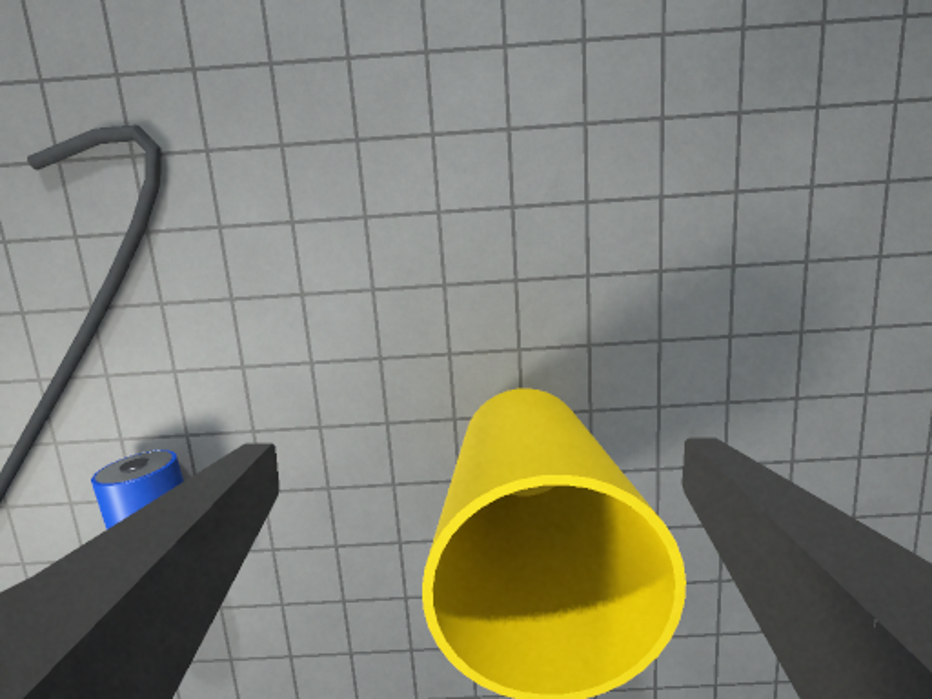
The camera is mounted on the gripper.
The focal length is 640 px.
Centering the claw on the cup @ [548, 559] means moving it 2.8 cm to the right and 9.3 cm down.
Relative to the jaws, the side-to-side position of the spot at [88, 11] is 14.6 cm to the left.
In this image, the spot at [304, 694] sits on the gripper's left.
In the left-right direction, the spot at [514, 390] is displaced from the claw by 1.6 cm to the right.
